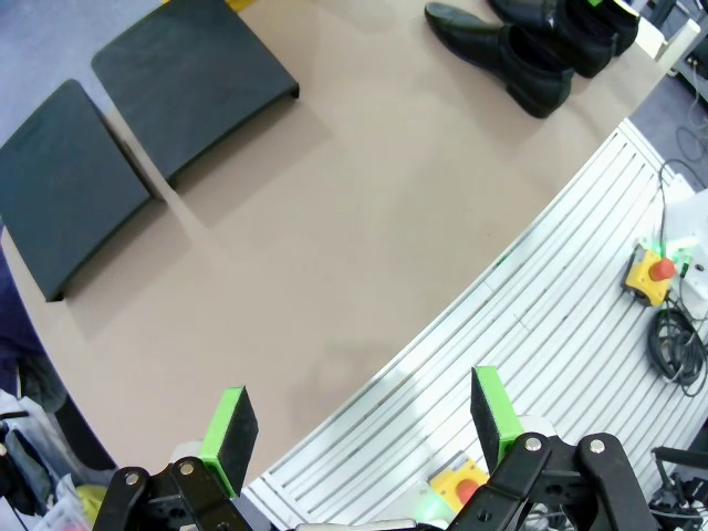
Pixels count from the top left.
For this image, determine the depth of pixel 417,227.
0.511 m.
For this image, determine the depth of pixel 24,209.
0.420 m.
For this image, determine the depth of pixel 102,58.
0.438 m.
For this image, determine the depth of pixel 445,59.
0.562 m.
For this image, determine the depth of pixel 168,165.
0.458 m.
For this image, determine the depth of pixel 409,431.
0.596 m.
